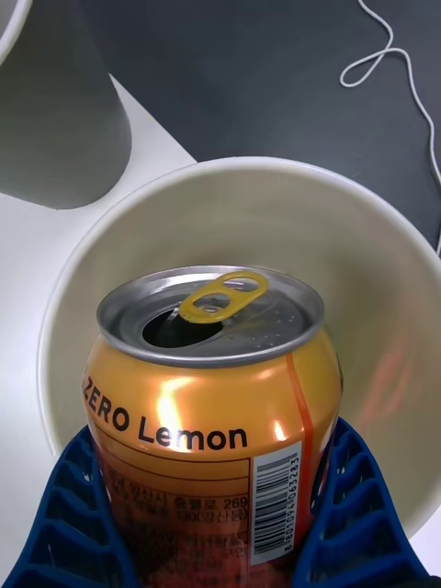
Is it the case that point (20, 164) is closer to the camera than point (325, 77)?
yes
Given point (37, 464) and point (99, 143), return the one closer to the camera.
Point (99, 143), by the look of it.
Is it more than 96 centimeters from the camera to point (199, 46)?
no
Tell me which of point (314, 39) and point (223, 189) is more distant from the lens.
Point (314, 39).
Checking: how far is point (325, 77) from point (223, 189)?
Approximately 36.0 centimeters.
